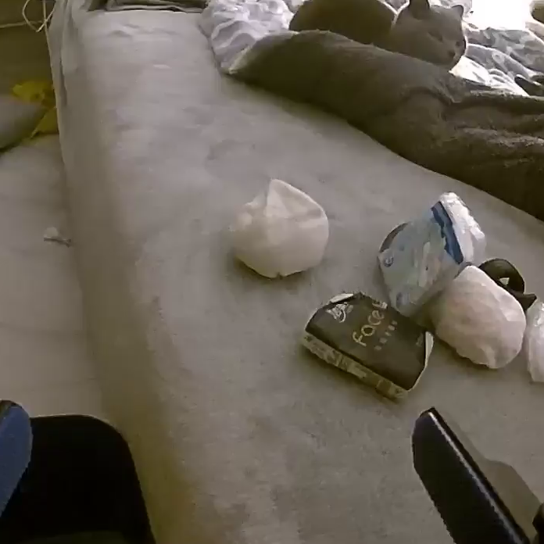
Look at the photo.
**Question:** Suppose someone at the camera is told the black tissue pack located at <367, 341> is rightward of the white wad. Were they told the truth?
(1) no
(2) yes
**Answer:** (1)

**Question:** If you cut out the white wad and the black tissue pack located at <367, 341> and pasted them in a row keeping their left-to-right order, which would be leftmost, the white wad or the black tissue pack located at <367, 341>?
(1) the black tissue pack
(2) the white wad
**Answer:** (1)

**Question:** A laser rangefinder at the camera fires one pulse that strikes both the black tissue pack located at <367, 341> and the grey cat. Does the reflection off the black tissue pack located at <367, 341> come back earlier?
(1) yes
(2) no
**Answer:** (1)

**Question:** Which side of the image centre is crowded by the grey cat, right or left?
(1) right
(2) left
**Answer:** (1)

**Question:** Moving the grey cat away from the photo's centre by pushing: which side is the pusher on, right or left?
(1) right
(2) left
**Answer:** (2)

